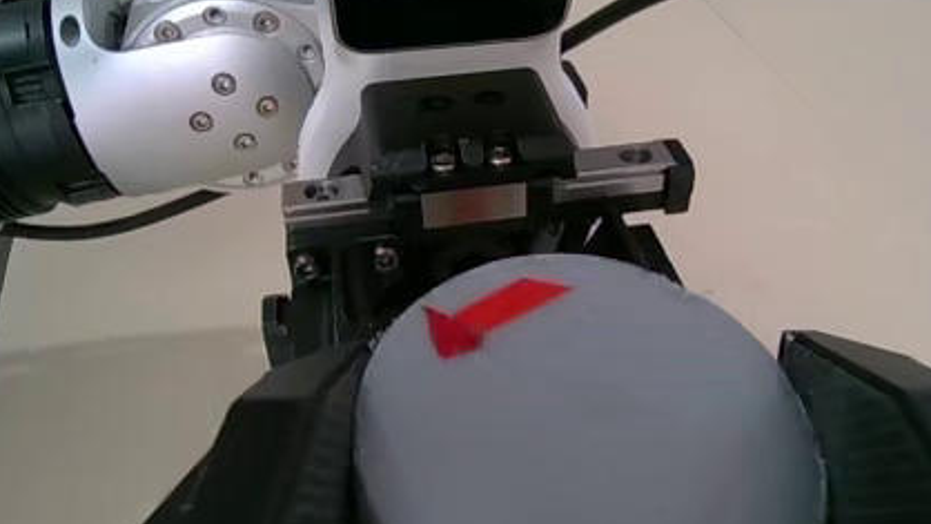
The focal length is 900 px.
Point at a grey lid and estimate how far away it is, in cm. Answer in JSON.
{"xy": [600, 482], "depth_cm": 8.1}
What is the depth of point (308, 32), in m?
0.22
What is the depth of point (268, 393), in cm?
8.0
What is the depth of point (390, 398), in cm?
8.9
